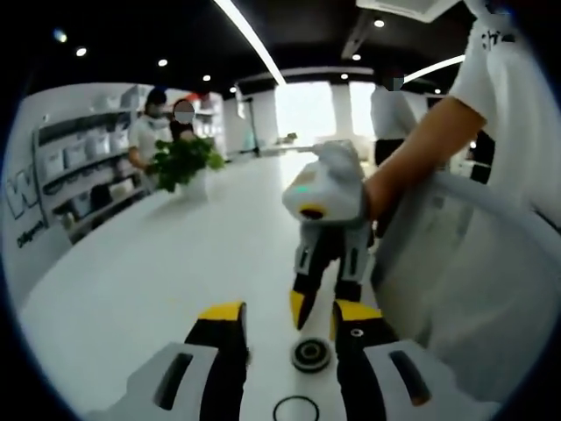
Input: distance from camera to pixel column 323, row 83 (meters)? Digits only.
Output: 4.152
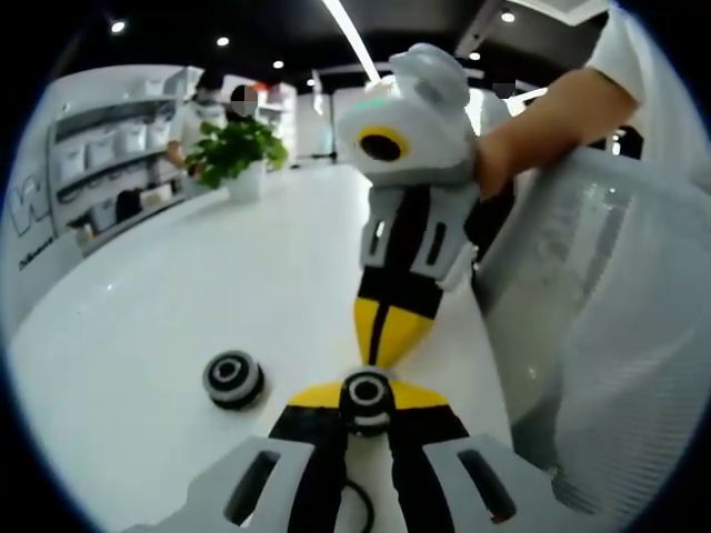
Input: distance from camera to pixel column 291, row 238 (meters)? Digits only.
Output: 0.373
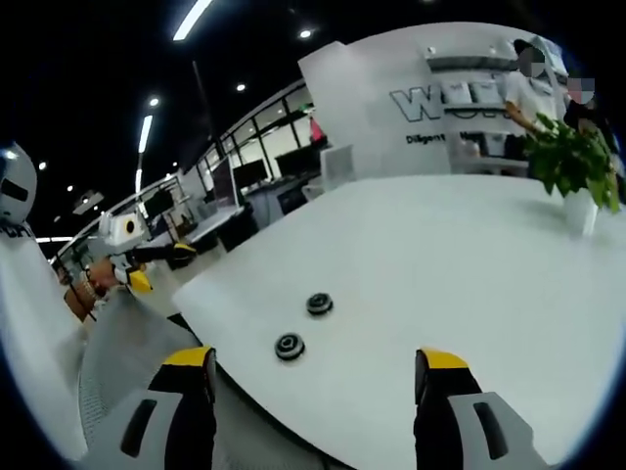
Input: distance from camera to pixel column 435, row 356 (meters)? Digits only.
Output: 0.080
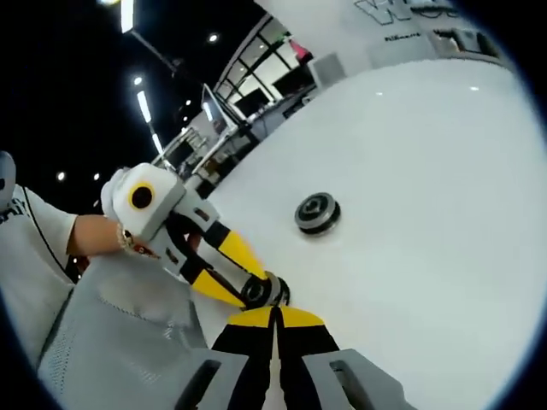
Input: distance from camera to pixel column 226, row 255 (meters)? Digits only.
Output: 0.145
